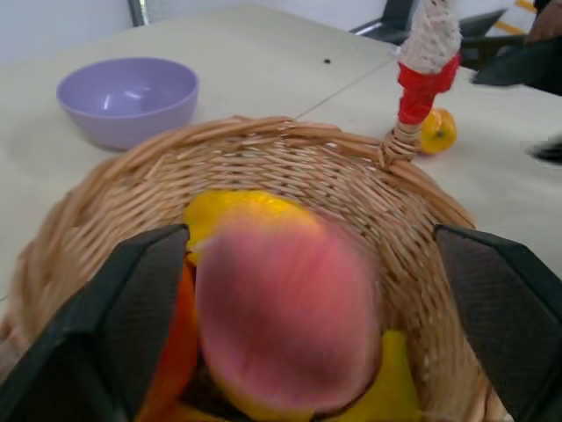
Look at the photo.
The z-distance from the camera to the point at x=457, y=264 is 9.1 cm.
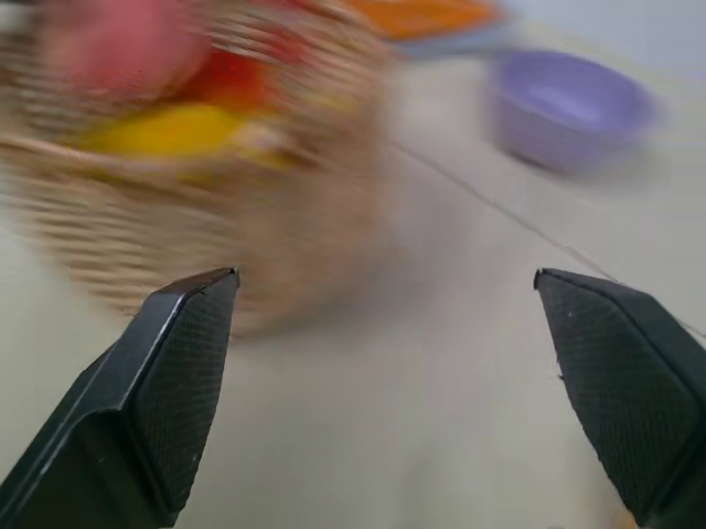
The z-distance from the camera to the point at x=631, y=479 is 6.8 cm.
